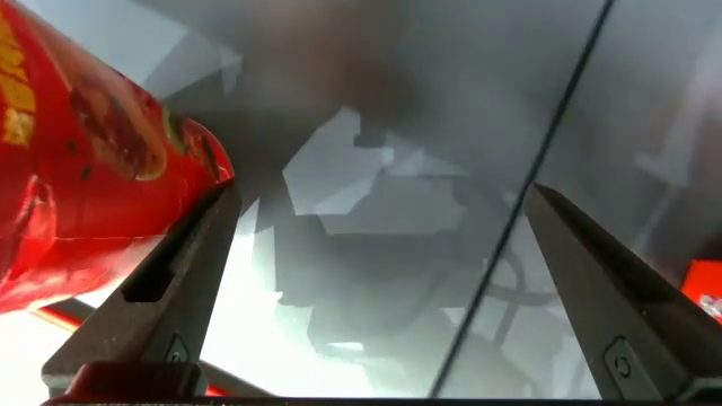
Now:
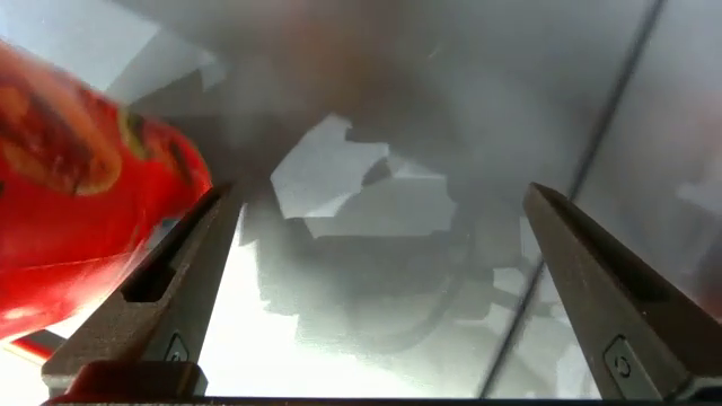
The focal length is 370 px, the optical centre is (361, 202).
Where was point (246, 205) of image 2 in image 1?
[259, 198]
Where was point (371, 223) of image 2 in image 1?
[375, 216]
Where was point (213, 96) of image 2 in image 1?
[234, 93]
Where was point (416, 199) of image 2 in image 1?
[418, 195]
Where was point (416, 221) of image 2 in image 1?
[417, 215]
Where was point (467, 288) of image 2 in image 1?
[462, 279]
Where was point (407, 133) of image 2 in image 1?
[412, 134]
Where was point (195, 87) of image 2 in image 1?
[217, 85]
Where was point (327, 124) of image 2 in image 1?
[337, 120]
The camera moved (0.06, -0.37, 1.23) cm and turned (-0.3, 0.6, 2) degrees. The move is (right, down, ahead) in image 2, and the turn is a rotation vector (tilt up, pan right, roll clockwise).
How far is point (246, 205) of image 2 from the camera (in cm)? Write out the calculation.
Match in image 1: (259, 198)
Lens distortion: small
Without the rotation = (259, 198) rotated by (0.3, -0.6, -2) degrees = (255, 200)
Parallax in x = 255 - 246 = 9 px, too small to triangulate
Estimated depth ~ 15.1 cm
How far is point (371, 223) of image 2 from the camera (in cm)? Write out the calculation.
Match in image 1: (375, 216)
Lens distortion: small
Without the rotation = (375, 216) rotated by (0.3, -0.6, -2) degrees = (372, 214)
Parallax in y = 214 - 223 = -9 px, too small to triangulate
Estimated depth ~ 15.4 cm
